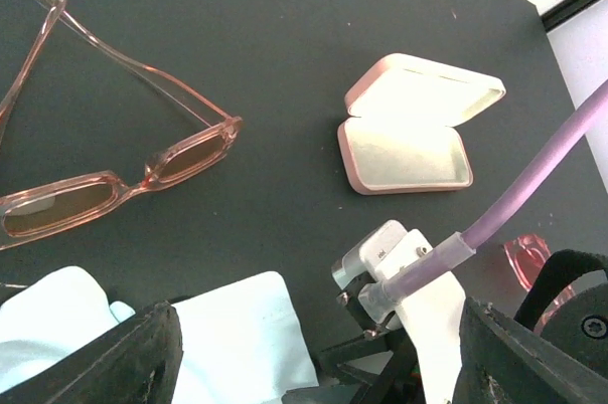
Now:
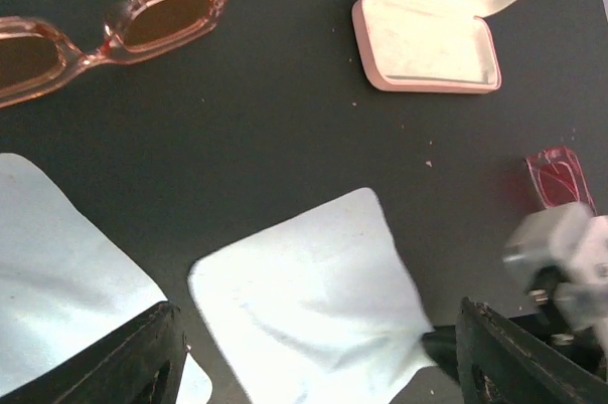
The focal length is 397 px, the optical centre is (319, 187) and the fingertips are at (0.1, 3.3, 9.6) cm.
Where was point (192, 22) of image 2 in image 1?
[209, 155]
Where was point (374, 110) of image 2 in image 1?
[358, 211]
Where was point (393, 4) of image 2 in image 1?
[372, 123]
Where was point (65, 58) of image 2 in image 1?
[118, 193]
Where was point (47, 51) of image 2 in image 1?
[106, 191]
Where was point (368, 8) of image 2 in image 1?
[350, 129]
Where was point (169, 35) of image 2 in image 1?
[192, 166]
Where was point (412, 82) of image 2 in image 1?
[390, 186]
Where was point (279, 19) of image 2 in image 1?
[277, 144]
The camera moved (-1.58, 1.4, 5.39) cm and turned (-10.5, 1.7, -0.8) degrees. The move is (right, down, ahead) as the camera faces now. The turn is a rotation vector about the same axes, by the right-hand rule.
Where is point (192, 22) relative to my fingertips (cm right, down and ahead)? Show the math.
Match in image 1: (209, 155)
Lens distortion: small
With the camera's turn undone = (209, 155) rotated by (10.5, -1.7, 0.8) degrees = (193, 77)
Parallax in y = 77 - 22 = 55 px
Pixels from centre = 77 - 187 = -110 px
Depth = (focal length * move down - pixels from centre * move ahead) / parallax = (397 * 1.4 - (-110) * 5.39) / 55 = (555.8 - (-592.9)) / 55 = 1148.7 / 55 = 20.9 cm
Right of the camera ≈ -6.8 cm
Down from the camera ≈ -8.8 cm
From the fingertips = (right, down, depth) - fingertips = (-6.8, -8.8, 20.9) - (0.1, 3.3, 9.6) = (-6.9, -12.1, 11.3) cm
Between the fingers? no
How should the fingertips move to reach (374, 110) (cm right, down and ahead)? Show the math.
Match in image 1: (358, 211)
Lens distortion: small
With the camera's turn undone = (358, 211) rotated by (10.5, -1.7, 0.8) degrees = (346, 138)
Parallax in x = 346 - 374 = -28 px
Pixels from centre = 346 - 319 = 27 px
Depth = (focal length * move right - pixels from centre * move ahead) / parallax = (397 * (-1.58) - 27 * 5.39) / (-28) = (-627.26 - 145.53) / (-28) = -772.79 / (-28) = 27.6 cm
Right of the camera = (x - centre x) * depth / focal length = (374 - 319) * 27.6 / 397 = 3.8 cm
Down from the camera = (y - centre y) * depth / focal length = (110 - 187) * 27.6 / 397 = -5.4 cm
From the fingertips = (right, down, depth) - fingertips = (3.8, -5.4, 27.6) - (0.1, 3.3, 9.6) = (3.7, -8.7, 18.0) cm
Between the fingers? no
